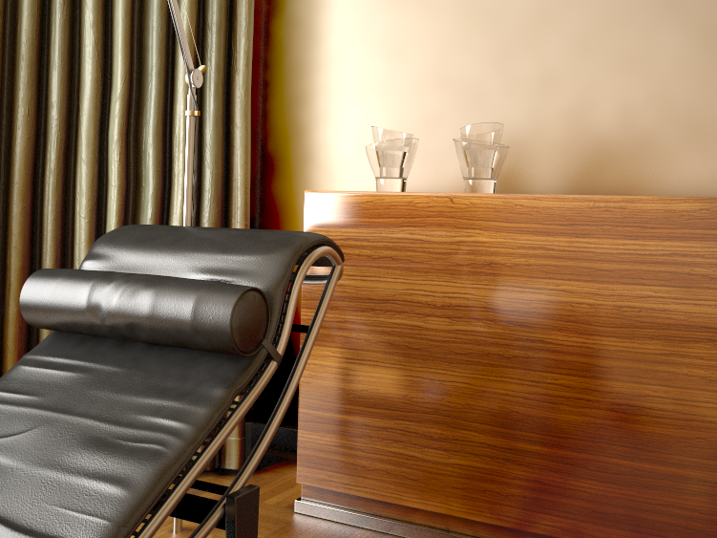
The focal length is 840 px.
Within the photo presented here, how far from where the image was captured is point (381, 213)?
2244 millimetres

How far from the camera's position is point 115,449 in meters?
1.49

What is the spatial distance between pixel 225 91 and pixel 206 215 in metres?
0.43

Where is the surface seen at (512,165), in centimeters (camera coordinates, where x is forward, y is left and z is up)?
(252, -46, 31)

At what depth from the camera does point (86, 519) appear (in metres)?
1.36

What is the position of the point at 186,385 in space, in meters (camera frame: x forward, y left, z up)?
(1.60, 0.32, -0.21)

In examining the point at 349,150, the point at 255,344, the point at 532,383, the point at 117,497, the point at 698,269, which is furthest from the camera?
the point at 349,150

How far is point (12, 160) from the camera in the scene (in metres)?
2.56

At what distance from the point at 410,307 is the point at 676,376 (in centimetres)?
66

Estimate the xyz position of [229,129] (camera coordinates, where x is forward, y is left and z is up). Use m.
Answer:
(2.72, 0.42, 0.45)

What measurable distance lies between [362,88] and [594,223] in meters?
1.05

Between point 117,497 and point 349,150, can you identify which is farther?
point 349,150

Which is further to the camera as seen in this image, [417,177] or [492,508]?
[417,177]

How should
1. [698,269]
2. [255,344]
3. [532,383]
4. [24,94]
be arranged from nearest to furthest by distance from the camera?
[255,344] < [698,269] < [532,383] < [24,94]

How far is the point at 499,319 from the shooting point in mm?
2107

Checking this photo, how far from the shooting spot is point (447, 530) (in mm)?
2237

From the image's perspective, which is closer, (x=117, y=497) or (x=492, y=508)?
(x=117, y=497)

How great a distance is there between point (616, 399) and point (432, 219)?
618 millimetres

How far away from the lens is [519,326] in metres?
2.08

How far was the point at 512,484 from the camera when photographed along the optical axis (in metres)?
2.12

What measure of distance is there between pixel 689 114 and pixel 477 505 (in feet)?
3.88

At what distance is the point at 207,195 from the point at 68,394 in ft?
3.66

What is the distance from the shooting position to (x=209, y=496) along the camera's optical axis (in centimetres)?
254
